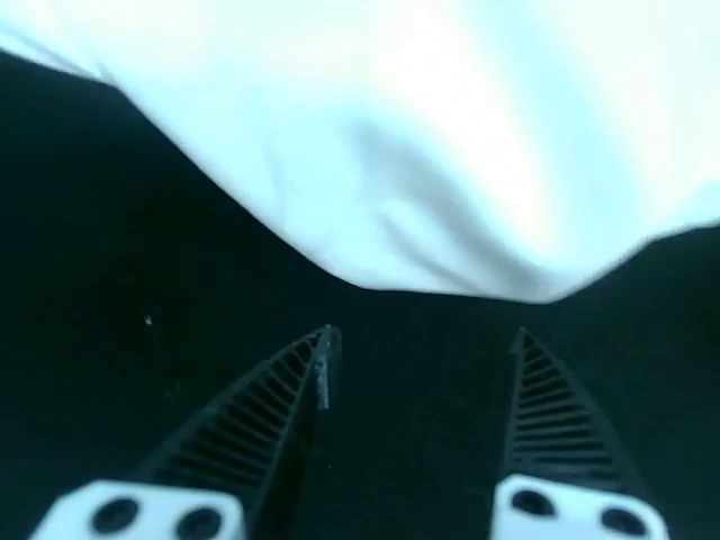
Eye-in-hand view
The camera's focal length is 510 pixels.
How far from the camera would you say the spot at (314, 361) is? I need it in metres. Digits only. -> 0.120
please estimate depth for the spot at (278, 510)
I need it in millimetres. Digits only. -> 91
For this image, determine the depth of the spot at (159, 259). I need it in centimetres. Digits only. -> 19.1
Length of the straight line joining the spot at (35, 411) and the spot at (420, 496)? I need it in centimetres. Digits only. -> 16.8
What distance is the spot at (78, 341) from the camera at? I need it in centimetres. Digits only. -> 20.4
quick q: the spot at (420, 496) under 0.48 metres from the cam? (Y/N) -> Y
